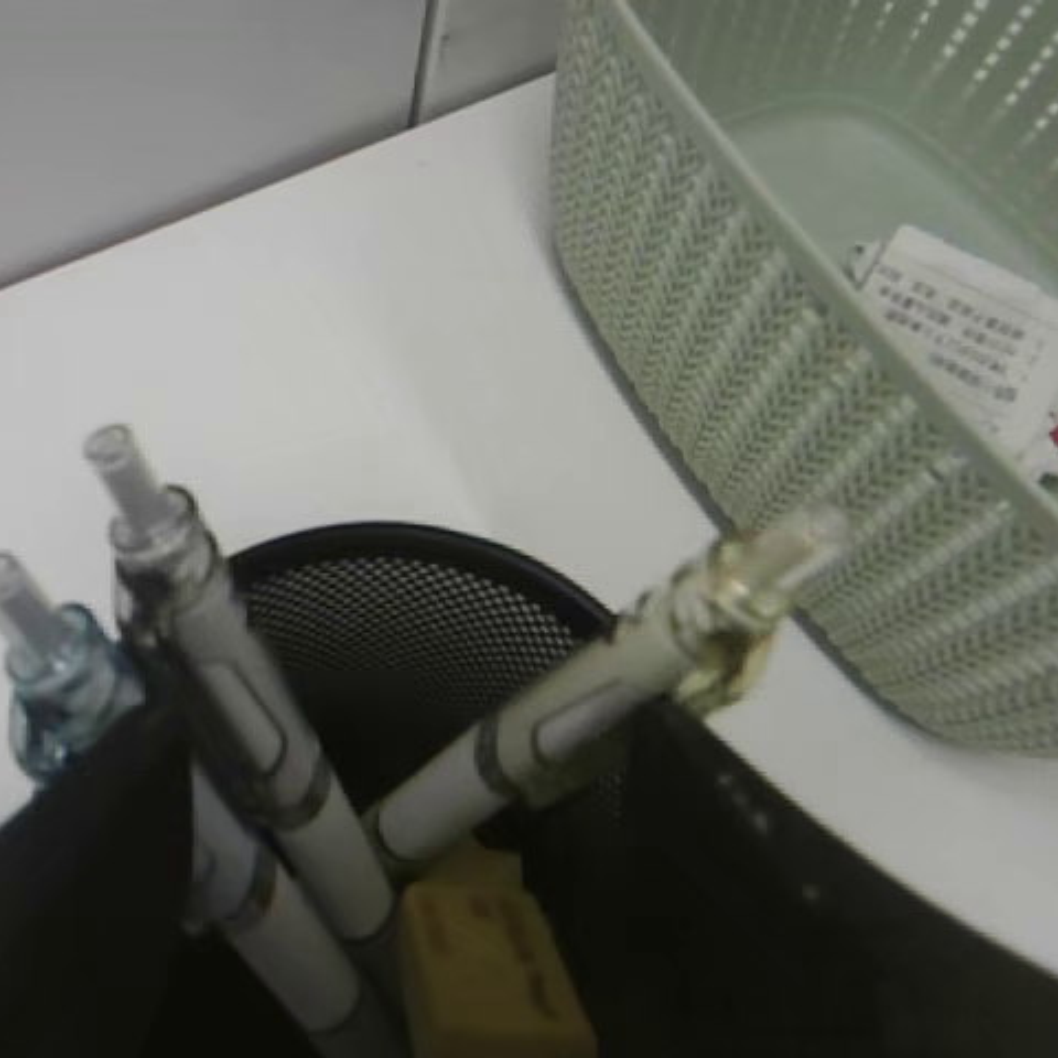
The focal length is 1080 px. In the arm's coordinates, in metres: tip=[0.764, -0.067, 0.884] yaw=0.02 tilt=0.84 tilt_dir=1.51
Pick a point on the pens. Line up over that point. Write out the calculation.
Pens: at (258, 752)
Where the gripper would land: (375, 862)
Offset right in the image ≈ -0.017 m
Offset up in the image ≈ 0.010 m
Image right, in the arm's axes = (cos(yaw), sin(yaw)) = (cos(0.02), sin(0.02)) = (1.000, 0.020)
Image up, in the arm's axes = (-sin(yaw), cos(yaw)) = (-0.020, 1.000)
Move = offset right × image right + offset up × image up = -0.017 × (1.000, 0.020) + 0.010 × (-0.020, 1.000) = (-0.017, 0.010) m
New position = tip + move = (0.764, -0.067) + (-0.017, 0.010) = (0.747, -0.057) m
Length of the move = √((-0.017)² + 0.010²) = 0.01972 m
Lined up before moving (within 0.02 m)? 0.01972 < 0.02, so yes
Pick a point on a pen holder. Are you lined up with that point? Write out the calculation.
Pen holder: at (424, 640)
Where the gripper would land: (375, 862)
Offset right in the image ≈ 0.006 m
Offset up in the image ≈ 0.030 m
Image right, in the arm's axes = (cos(yaw), sin(yaw)) = (cos(0.02), sin(0.02)) = (1.000, 0.020)
Image up, in the arm's axes = (-sin(yaw), cos(yaw)) = (-0.020, 1.000)
Move = offset right × image right + offset up × image up = 0.006 × (1.000, 0.020) + 0.030 × (-0.020, 1.000) = (0.005, 0.030) m
New position = tip + move = (0.764, -0.067) + (0.005, 0.030) = (0.769, -0.037) m
Length of the move = √(0.005² + 0.030²) = 0.030 m
Lined up (within 0.02 m)? 0.030 ≥ 0.02, so no
